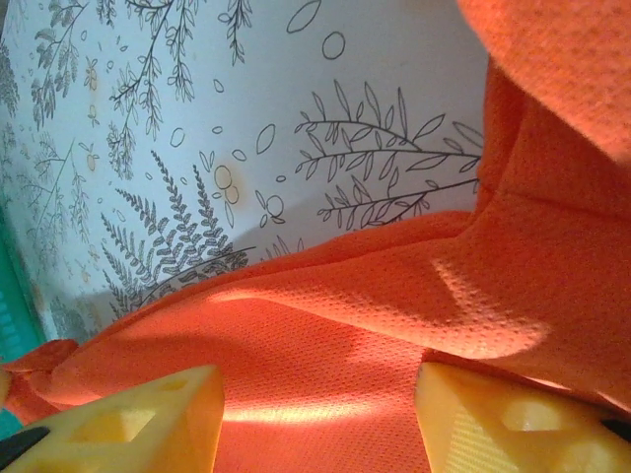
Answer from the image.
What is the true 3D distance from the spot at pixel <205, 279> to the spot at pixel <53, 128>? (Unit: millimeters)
Approx. 142 mm.
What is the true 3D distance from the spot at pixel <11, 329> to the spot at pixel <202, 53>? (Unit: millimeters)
Approx. 365 mm.
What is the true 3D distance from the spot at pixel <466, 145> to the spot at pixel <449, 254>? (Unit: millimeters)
Approx. 21 mm.
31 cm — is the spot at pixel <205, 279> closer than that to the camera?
Yes.
